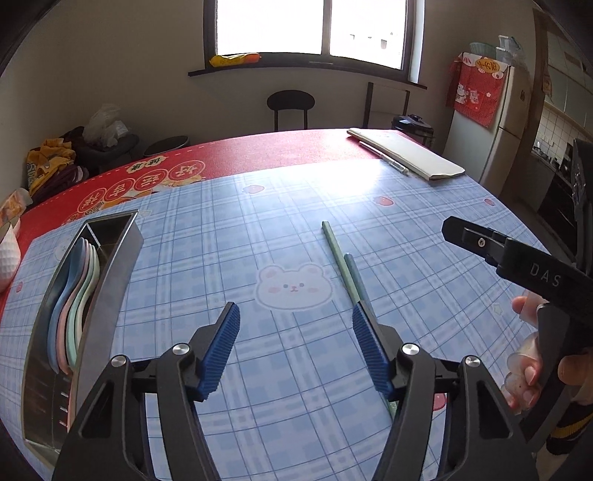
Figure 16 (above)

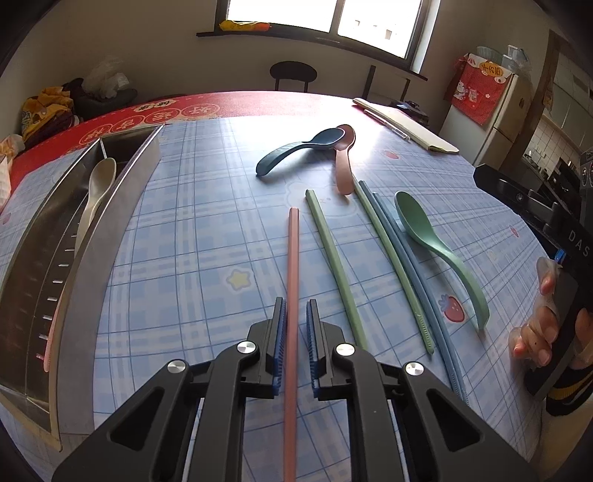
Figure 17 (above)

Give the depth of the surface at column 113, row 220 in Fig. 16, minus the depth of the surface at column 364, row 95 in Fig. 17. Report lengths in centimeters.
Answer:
-100.6 cm.
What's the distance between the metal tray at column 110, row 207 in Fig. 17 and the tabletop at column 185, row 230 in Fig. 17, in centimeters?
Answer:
Approximately 6.1 cm.
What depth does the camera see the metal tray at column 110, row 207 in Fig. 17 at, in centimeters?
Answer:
Approximately 11.5 cm.
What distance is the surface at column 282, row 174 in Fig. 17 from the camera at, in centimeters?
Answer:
Approximately 22.0 cm.
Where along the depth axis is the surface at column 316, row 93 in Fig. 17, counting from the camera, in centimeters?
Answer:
Approximately 113.8 cm.
